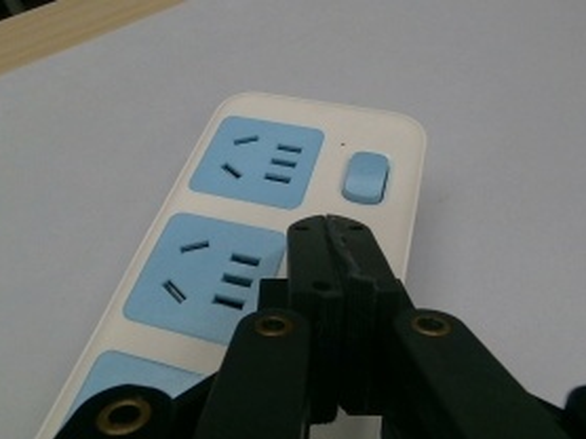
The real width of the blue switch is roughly 0.011 meters.
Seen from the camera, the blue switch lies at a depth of 0.130 meters.
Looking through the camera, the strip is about 0.125 meters away.
